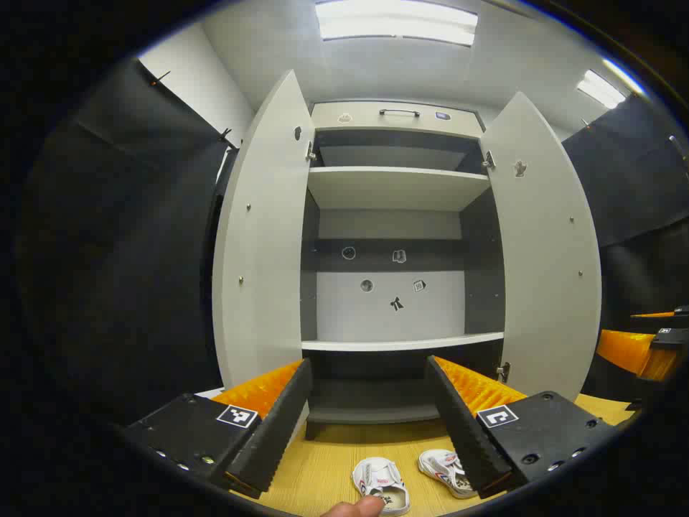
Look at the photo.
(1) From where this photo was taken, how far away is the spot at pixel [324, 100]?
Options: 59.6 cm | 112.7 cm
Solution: 59.6 cm
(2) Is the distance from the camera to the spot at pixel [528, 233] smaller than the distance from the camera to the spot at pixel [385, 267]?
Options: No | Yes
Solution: Yes
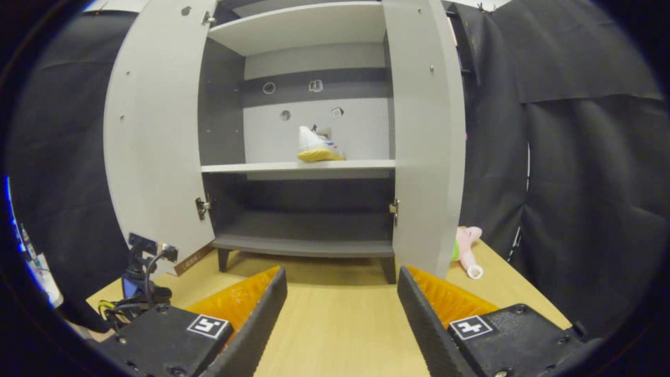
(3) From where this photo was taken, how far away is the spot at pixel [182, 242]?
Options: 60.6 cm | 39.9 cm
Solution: 39.9 cm
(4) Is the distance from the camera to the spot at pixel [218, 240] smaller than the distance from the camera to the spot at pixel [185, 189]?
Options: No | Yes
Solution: No
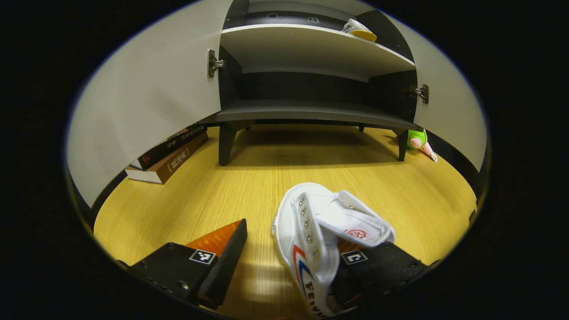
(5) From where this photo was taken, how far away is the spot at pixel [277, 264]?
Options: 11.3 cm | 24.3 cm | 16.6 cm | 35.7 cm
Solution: 11.3 cm
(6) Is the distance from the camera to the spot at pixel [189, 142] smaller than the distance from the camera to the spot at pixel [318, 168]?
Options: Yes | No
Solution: No
